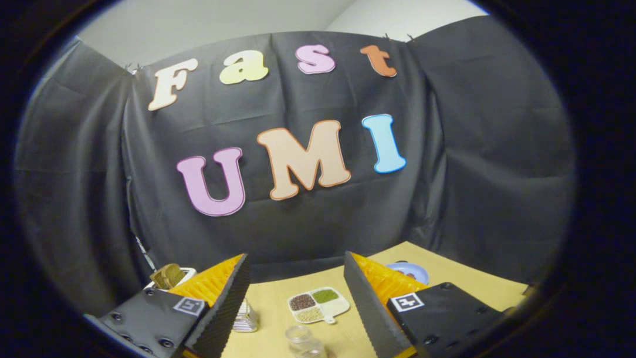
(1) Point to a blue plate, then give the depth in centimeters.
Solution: [410, 270], 48.3 cm
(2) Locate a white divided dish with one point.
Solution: [319, 304]
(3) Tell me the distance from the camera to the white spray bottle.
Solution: I don't see the white spray bottle anywhere in the frame.
